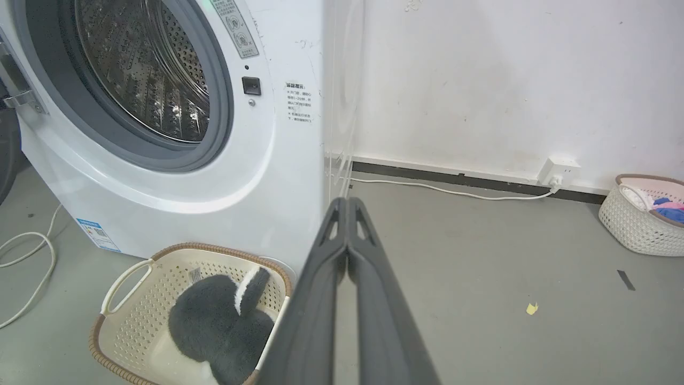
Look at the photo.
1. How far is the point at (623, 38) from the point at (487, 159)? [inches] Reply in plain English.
Straight-line distance, the point at (623, 38) to the point at (487, 159): 17.5 inches.
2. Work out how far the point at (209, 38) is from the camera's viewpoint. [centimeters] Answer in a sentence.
Seen from the camera, the point at (209, 38) lies at a depth of 30.6 centimeters.
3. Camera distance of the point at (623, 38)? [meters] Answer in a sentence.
The estimated depth of the point at (623, 38) from the camera is 0.621 meters.
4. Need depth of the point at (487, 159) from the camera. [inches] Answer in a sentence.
From where the picture was taken, the point at (487, 159) is about 34.5 inches away.
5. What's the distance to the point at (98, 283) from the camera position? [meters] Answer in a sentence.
The range from the camera to the point at (98, 283) is 0.615 meters.
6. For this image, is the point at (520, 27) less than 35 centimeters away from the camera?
No
